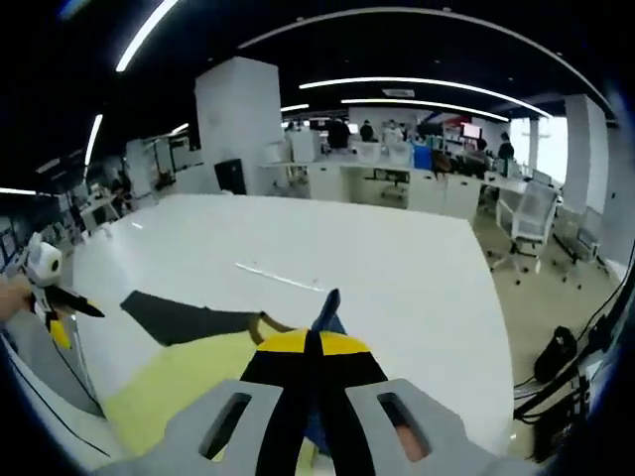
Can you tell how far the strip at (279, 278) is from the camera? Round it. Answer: Approx. 53 cm.
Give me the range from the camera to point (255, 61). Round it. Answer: Approx. 238 cm.
